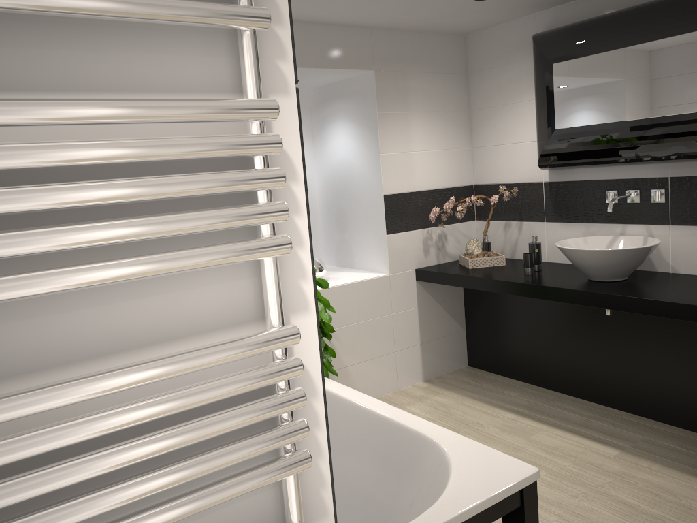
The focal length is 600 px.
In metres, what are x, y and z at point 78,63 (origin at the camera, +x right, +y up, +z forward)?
(-0.24, 0.16, 0.55)

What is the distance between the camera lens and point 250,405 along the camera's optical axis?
0.61 metres

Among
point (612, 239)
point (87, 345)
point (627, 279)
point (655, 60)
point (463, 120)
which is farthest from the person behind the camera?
point (463, 120)

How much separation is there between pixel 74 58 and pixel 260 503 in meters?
0.50

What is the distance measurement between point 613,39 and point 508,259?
171cm

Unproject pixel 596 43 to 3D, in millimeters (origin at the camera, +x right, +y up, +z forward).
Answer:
(1412, 1129, 3434)

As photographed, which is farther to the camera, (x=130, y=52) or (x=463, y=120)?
(x=463, y=120)

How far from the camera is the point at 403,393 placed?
427cm

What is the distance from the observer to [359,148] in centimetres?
432

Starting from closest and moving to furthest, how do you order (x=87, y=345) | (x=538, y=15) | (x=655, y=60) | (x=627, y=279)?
(x=87, y=345), (x=655, y=60), (x=627, y=279), (x=538, y=15)

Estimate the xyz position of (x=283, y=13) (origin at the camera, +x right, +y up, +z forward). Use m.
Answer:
(-0.07, 0.25, 0.66)

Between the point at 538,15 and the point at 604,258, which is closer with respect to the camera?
the point at 604,258

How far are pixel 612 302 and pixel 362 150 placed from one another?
1979 mm

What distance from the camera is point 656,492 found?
2.80 metres

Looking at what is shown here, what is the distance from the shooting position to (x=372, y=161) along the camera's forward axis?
421 centimetres

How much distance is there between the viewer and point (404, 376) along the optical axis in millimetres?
4358

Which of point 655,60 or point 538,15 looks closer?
point 655,60

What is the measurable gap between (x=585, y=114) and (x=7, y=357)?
11.7 feet

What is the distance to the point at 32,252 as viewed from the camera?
1.60 ft

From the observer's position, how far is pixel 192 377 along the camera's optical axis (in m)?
0.62

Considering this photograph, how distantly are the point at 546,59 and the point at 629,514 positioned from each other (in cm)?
255

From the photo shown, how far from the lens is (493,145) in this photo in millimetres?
4466

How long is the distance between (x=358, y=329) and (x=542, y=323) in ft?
4.09
